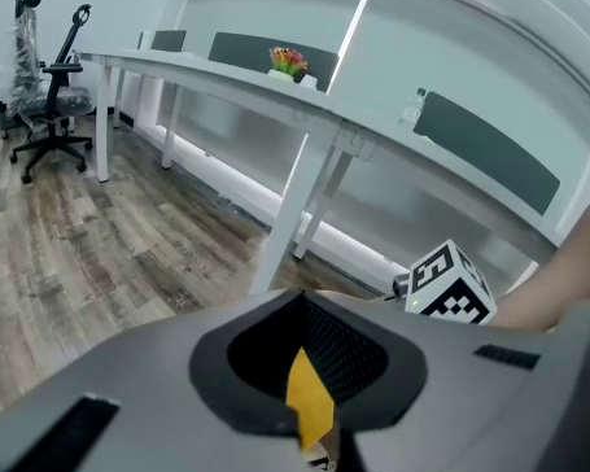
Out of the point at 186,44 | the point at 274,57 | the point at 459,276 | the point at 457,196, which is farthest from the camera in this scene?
the point at 186,44

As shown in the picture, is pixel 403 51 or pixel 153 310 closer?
pixel 153 310

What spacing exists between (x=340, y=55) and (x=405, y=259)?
52.50 inches

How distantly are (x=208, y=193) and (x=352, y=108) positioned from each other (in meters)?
1.216

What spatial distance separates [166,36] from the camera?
0.813m

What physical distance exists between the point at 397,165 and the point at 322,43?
1131 mm

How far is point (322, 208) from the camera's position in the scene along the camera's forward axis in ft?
3.000

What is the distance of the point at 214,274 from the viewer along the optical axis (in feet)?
2.704

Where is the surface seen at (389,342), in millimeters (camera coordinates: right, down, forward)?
(29, 35, 57)

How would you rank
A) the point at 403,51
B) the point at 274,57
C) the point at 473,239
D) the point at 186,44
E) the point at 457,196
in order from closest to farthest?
the point at 457,196
the point at 274,57
the point at 403,51
the point at 473,239
the point at 186,44

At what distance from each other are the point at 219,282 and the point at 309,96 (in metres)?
0.764

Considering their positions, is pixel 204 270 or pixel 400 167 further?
pixel 204 270

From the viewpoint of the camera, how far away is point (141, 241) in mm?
773

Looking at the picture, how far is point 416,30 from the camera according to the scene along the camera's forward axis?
577 mm

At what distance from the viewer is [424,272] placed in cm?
18.7

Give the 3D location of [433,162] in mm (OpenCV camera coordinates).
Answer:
(230, -112, 265)

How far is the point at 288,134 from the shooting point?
3.836 ft

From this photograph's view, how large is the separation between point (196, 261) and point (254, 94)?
0.738 metres

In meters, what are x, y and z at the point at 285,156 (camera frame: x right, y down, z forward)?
(-0.064, -0.536, 1.244)

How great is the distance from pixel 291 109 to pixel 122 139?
201.4 centimetres

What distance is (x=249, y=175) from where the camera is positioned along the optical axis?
1429 millimetres

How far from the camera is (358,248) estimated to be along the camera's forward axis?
121.8 centimetres
